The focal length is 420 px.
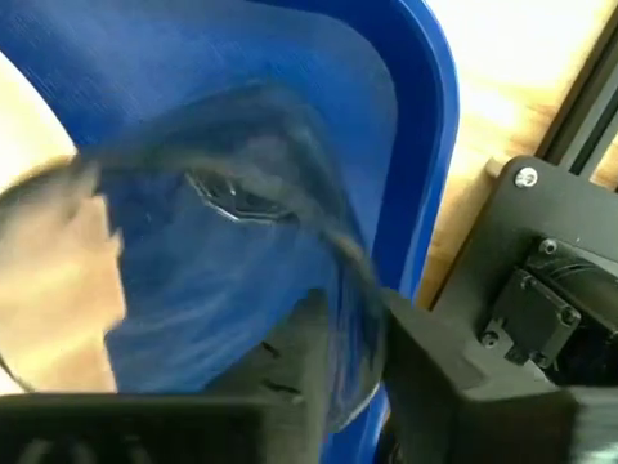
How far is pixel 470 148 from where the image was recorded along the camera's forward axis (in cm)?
20.0

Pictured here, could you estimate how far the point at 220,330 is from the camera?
214mm

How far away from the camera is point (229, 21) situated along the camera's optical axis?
17.1cm

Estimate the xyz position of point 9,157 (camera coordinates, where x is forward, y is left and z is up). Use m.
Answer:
(0.179, 0.128, 0.032)

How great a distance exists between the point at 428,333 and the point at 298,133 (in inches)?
5.13

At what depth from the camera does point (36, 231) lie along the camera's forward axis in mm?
190

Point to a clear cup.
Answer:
[205, 284]

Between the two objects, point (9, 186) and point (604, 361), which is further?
point (9, 186)

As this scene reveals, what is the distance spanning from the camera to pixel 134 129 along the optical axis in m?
0.183

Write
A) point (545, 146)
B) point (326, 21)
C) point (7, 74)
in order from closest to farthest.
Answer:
point (7, 74), point (326, 21), point (545, 146)

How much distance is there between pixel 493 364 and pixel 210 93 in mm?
157

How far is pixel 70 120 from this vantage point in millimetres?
179

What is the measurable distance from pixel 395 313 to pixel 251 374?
3.7 centimetres

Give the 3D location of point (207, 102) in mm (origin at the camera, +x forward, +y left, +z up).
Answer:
(182, 44, 56)

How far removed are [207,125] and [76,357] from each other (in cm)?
13.3

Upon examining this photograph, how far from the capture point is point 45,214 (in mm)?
187

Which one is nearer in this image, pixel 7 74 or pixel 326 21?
pixel 7 74

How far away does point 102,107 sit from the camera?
179mm
